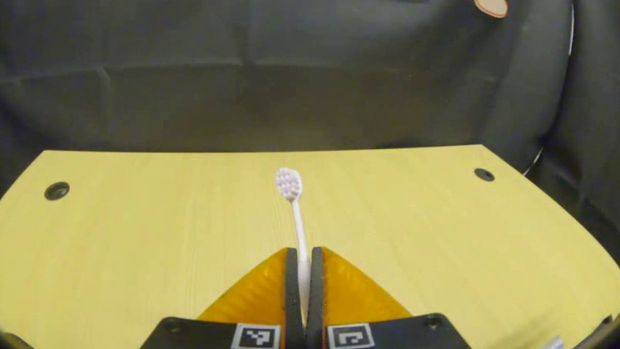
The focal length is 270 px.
farther from camera (the surface at 435,140 vs the surface at 244,122):
The surface at 435,140
dist the surface at 435,140 to the surface at 285,89:
38.6 cm
the surface at 348,270 depth estimate:
12.6 cm
the surface at 501,167 z-depth:
51.4 cm
